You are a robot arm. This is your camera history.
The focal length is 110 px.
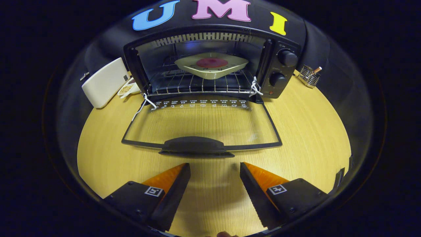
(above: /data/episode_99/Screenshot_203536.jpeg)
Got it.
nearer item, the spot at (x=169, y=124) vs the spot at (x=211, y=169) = the spot at (x=211, y=169)
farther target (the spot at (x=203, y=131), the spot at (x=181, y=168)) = the spot at (x=203, y=131)
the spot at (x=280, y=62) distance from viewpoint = 137 mm
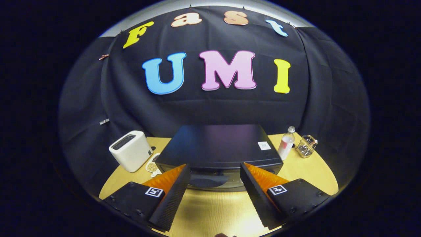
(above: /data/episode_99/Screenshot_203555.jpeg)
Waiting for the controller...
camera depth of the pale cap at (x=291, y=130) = 357 mm
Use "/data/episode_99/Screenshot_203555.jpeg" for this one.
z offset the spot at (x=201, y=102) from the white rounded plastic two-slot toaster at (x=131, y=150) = 344 mm
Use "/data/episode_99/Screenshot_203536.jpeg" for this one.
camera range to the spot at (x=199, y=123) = 221 mm
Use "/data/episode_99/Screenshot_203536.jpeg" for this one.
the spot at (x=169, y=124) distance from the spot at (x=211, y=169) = 138 mm
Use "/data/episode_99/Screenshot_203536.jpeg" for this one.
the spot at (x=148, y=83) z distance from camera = 199 mm
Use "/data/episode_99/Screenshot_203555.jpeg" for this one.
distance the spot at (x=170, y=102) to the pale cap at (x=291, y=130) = 742 mm
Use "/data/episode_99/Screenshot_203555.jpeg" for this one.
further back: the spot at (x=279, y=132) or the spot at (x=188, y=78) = the spot at (x=279, y=132)
